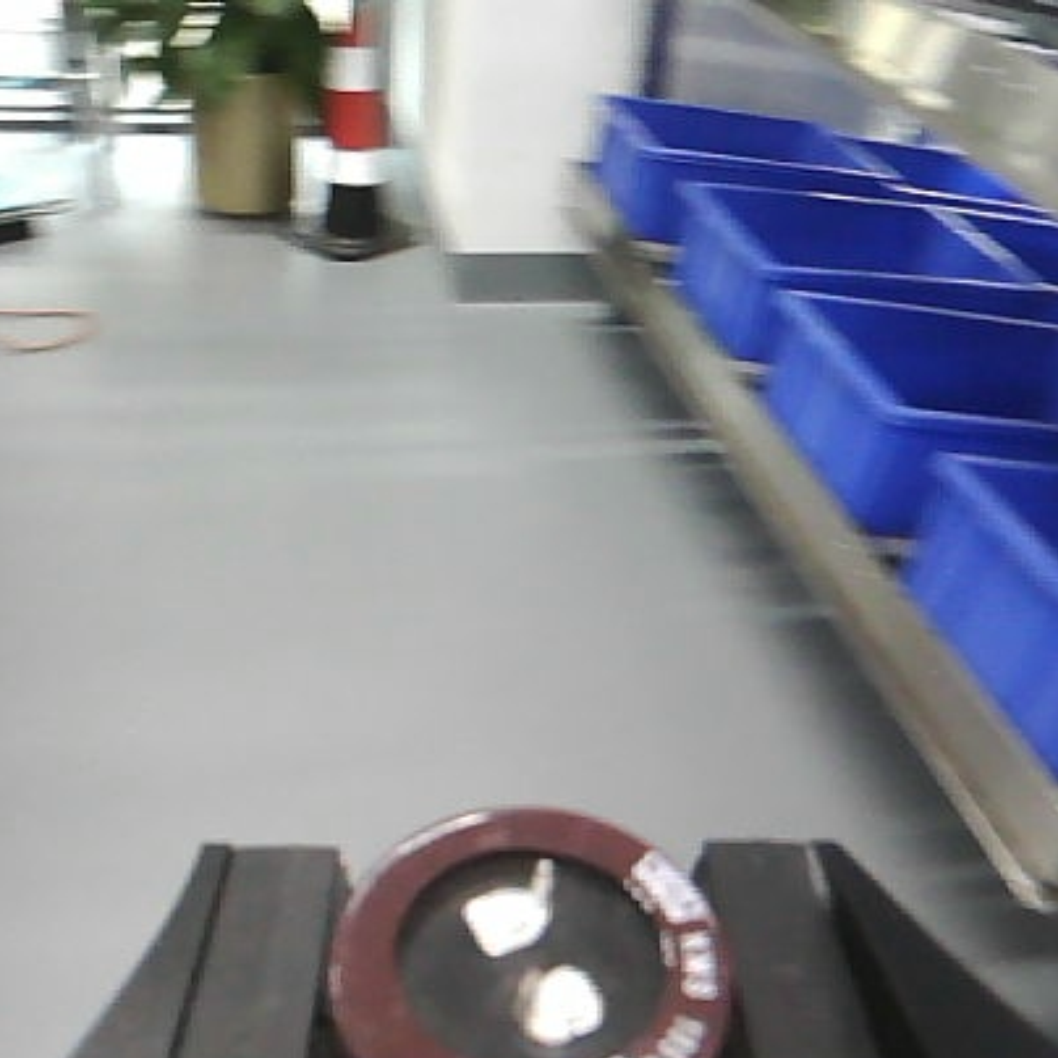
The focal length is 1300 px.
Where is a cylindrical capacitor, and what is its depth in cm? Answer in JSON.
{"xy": [527, 983], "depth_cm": 10.6}
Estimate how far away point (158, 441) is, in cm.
218.4
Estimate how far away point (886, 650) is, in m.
1.415
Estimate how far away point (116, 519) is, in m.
1.997
